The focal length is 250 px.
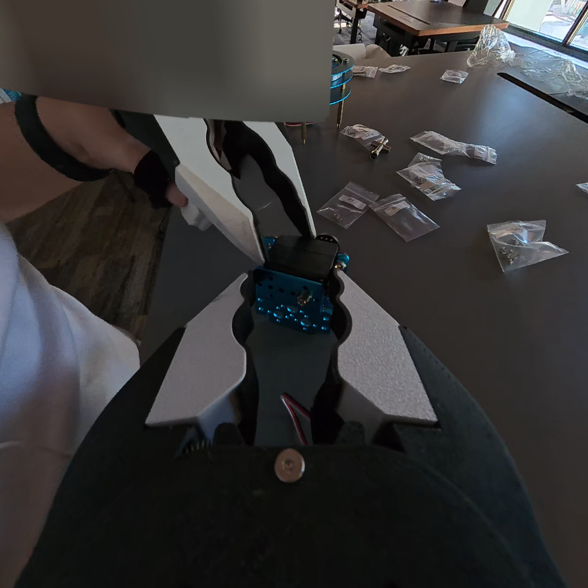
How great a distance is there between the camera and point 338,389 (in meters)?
0.071

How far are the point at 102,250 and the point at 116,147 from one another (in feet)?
6.111

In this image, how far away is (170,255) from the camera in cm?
23.5

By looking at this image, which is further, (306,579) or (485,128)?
(485,128)

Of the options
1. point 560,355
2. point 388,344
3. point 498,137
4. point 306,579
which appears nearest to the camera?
point 306,579

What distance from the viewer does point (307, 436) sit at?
14.8 centimetres

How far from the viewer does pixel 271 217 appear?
26.2 cm

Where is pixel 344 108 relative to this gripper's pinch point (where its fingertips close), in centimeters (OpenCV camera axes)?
(8.6, -29.5, 25.6)

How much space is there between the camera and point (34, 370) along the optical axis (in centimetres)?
12.8

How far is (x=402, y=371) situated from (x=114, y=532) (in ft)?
0.241

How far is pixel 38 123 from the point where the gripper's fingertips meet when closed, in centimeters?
20.0

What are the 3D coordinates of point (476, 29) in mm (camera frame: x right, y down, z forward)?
(1424, -2061, 1920)

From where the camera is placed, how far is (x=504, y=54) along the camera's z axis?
49.6 centimetres

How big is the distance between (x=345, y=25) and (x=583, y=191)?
5.988 m

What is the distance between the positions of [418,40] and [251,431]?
3048mm

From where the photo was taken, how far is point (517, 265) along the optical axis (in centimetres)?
21.0

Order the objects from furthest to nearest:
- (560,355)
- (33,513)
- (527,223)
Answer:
(527,223), (560,355), (33,513)

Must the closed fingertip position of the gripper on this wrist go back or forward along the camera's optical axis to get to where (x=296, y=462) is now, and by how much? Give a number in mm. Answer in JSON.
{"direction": "back", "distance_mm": 101}

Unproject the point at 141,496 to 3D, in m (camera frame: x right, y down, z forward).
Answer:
(-0.028, 0.038, 0.046)

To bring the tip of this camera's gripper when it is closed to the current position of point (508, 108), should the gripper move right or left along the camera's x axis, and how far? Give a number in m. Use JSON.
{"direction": "right", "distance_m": 0.342}

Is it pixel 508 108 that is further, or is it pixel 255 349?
pixel 508 108

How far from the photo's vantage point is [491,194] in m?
0.272

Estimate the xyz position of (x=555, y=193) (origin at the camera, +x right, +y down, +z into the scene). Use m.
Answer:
(0.286, -0.111, 0.271)

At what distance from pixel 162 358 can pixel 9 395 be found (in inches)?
3.87

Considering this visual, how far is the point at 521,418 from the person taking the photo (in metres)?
0.150

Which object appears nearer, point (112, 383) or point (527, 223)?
point (112, 383)

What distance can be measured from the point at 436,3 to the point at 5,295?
13.207ft
